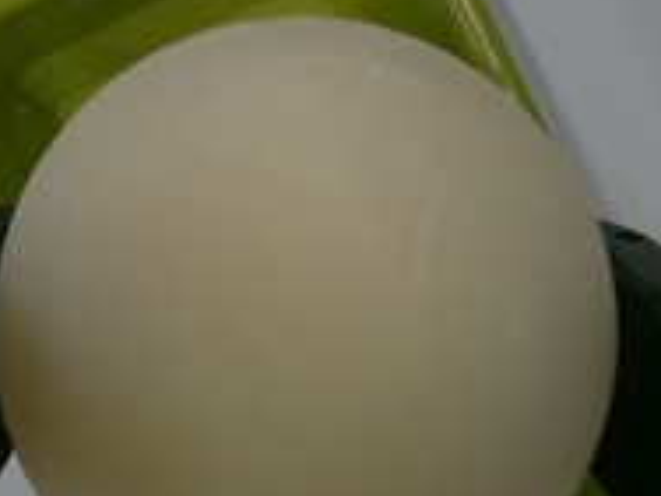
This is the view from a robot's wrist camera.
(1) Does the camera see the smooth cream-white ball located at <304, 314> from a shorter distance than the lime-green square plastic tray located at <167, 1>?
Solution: Yes.
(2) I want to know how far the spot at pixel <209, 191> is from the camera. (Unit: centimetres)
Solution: 6.9 centimetres.
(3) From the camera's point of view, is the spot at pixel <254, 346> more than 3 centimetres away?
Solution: Yes.
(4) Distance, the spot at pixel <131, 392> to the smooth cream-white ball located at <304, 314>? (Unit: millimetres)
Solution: 18 millimetres.
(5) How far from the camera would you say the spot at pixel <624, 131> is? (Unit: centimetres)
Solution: 16.1 centimetres.
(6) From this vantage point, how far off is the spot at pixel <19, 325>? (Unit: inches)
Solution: 2.8 inches.
